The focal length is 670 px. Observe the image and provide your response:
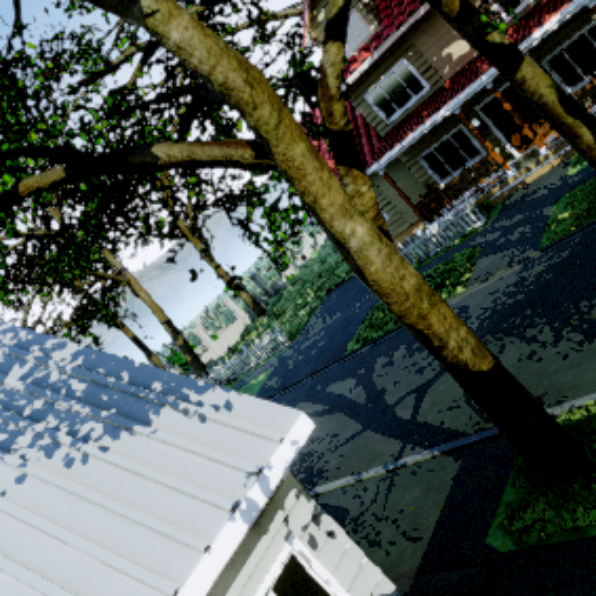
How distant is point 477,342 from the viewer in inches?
334

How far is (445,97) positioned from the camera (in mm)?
23076

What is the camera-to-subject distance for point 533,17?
21515mm

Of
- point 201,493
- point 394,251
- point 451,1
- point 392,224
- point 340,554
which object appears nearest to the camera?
point 201,493

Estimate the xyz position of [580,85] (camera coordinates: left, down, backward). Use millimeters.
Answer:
(-8379, -6456, -22827)

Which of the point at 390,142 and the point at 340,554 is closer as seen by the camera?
the point at 340,554

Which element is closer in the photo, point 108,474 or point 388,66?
point 108,474

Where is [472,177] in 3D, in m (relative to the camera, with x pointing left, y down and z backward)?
(-5.52, -3.90, -23.79)

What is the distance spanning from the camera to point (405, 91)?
82.4ft

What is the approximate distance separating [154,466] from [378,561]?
528 centimetres

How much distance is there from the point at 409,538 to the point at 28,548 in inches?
251

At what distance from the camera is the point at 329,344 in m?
24.1

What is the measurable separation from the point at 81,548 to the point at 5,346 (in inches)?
139

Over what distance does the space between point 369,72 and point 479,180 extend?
5459 millimetres

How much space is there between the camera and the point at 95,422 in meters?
6.91

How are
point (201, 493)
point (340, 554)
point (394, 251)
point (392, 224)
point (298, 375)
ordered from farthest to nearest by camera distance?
point (392, 224), point (298, 375), point (394, 251), point (340, 554), point (201, 493)

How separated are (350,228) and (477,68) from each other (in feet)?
54.4

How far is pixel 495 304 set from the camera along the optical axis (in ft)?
53.7

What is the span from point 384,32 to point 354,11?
1376 millimetres

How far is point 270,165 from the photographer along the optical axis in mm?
8046

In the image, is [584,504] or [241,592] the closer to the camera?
[241,592]

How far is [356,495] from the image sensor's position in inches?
507

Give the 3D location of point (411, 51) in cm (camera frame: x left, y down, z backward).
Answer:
(-360, -828, -2425)
